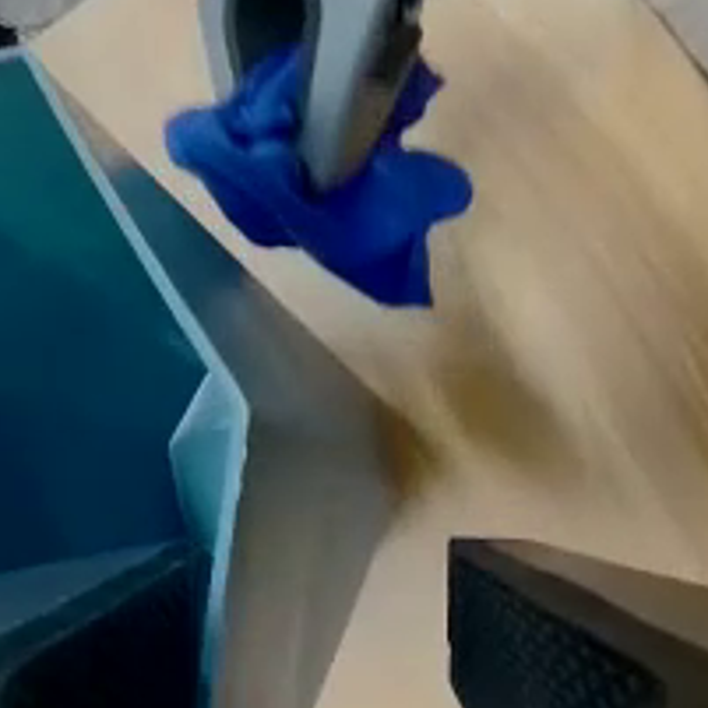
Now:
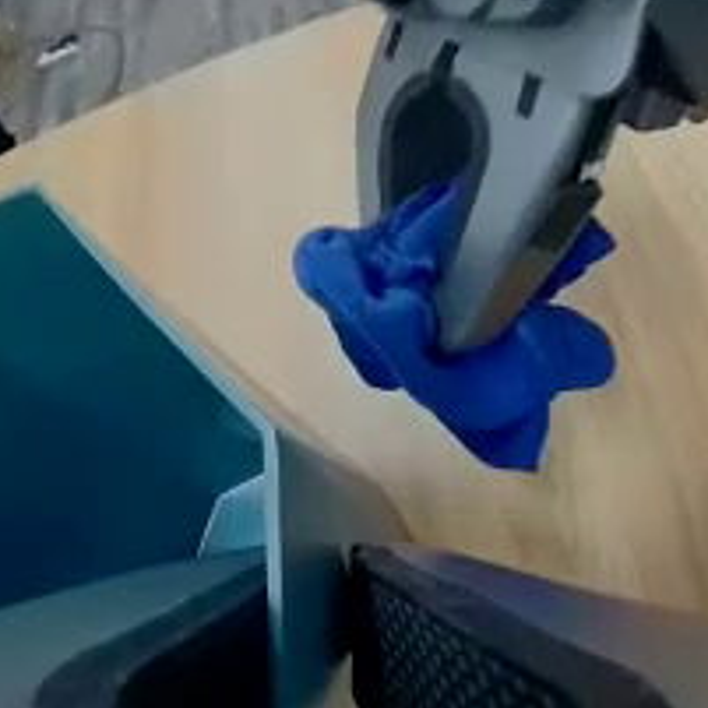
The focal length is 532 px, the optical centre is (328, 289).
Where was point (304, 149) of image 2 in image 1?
[166, 68]
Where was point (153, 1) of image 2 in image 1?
out of view
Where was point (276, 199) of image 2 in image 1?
[151, 120]
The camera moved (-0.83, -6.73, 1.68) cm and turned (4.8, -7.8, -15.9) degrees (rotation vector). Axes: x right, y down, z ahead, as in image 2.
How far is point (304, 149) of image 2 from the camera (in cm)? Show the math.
In image 1: (166, 68)
Lens distortion: too large to triangulate
Depth ≈ 51.9 cm
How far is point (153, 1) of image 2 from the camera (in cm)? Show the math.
In image 1: out of view, so can't triangulate
Depth ≈ 228.8 cm
